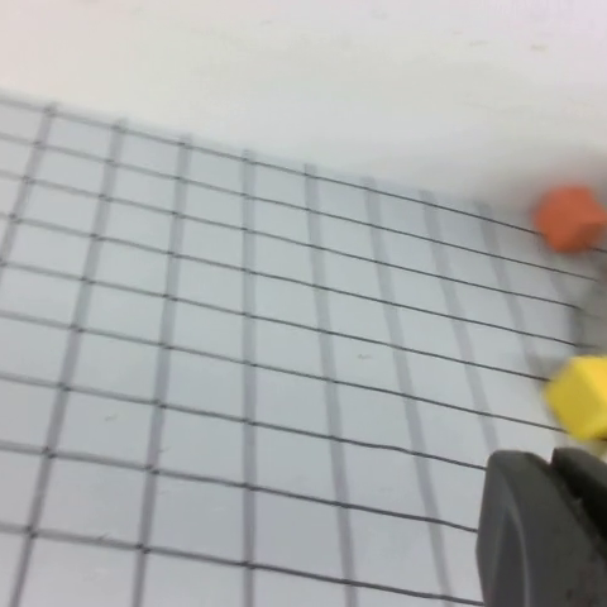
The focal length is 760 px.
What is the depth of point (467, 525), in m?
0.375
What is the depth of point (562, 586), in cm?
7.6
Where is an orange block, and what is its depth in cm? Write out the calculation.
Pixel: (572, 220)
Opposite edges: (548, 192), (592, 244)
Span in pixels = √((592 - 548)² + (244 - 192)²) = 68 px
Physical span ≈ 5.1 cm
Depth = focal length · physical span / span in pixels = 760 · 5.1 / 68 = 57.0 cm
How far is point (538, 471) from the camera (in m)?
0.102
